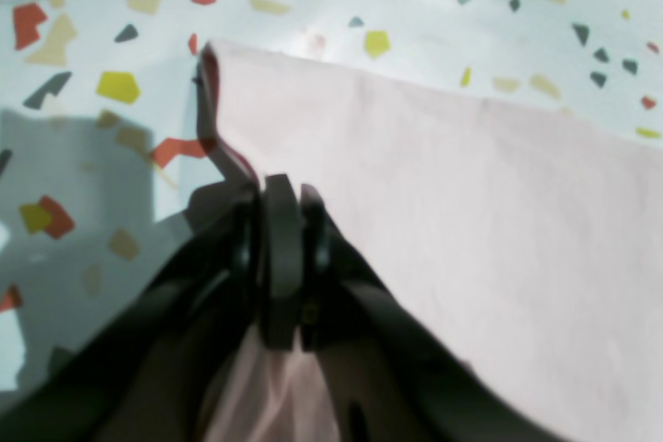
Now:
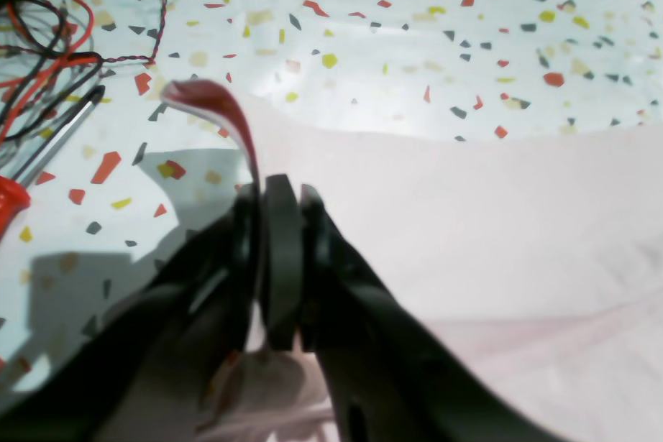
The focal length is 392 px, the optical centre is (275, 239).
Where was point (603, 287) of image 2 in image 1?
out of view
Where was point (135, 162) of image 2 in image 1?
out of view
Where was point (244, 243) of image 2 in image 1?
on the gripper
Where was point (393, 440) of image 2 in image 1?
on the gripper
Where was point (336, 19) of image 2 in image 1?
out of view
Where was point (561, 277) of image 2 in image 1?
out of view
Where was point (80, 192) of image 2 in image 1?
out of view
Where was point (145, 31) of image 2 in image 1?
out of view
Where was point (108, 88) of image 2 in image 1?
out of view
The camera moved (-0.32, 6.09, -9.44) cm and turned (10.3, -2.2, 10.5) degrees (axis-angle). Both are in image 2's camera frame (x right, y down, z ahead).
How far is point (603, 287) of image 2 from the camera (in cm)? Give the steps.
In image 1: out of view, so can't triangulate
Depth ≈ 18.5 cm
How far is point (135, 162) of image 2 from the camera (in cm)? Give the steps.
In image 1: out of view, so can't triangulate
Depth ≈ 20.3 cm
